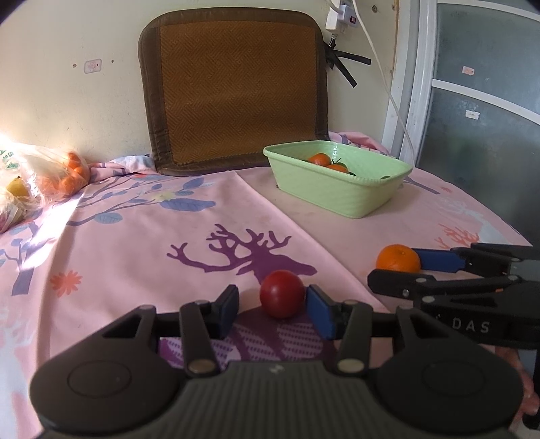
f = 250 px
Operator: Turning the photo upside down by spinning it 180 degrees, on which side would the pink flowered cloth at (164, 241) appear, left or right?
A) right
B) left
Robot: A) right
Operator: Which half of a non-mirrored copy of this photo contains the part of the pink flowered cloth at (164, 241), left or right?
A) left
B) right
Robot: A) left
